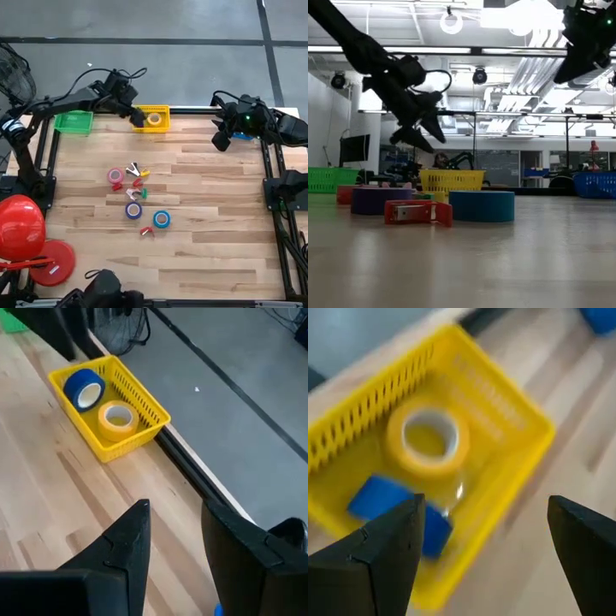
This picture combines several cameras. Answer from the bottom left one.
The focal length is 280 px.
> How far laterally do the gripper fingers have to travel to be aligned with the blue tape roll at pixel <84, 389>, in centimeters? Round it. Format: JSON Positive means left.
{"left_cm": 11}
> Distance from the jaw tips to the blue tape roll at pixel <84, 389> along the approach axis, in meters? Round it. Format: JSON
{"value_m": 0.30}
